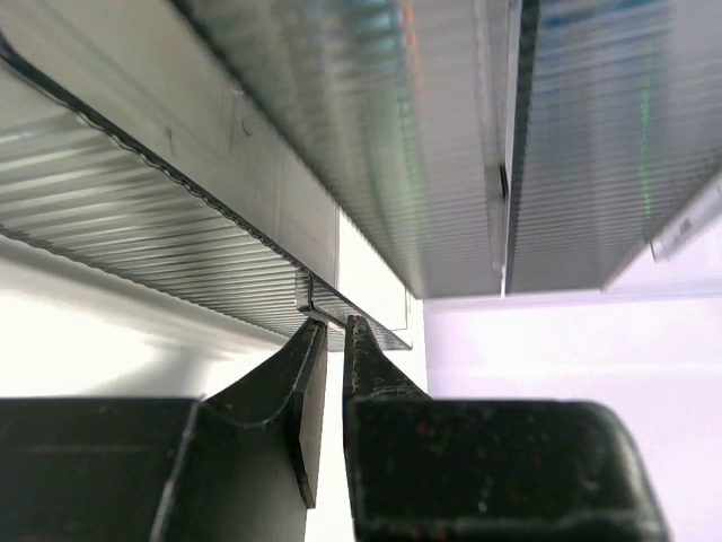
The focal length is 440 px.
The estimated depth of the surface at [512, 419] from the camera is 0.03m.
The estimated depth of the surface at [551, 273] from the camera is 0.20m.
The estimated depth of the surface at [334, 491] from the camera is 0.27m.
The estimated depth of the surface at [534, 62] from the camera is 0.08m.
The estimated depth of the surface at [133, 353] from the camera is 0.13m.
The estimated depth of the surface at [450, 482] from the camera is 0.03m.
